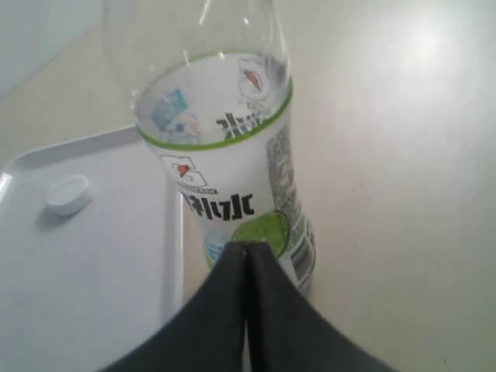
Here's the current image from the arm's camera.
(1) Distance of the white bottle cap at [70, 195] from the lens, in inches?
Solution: About 13.8 inches
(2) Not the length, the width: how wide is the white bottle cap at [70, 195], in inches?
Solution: About 1.5 inches
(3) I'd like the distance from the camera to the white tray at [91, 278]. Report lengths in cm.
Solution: About 29.6 centimetres
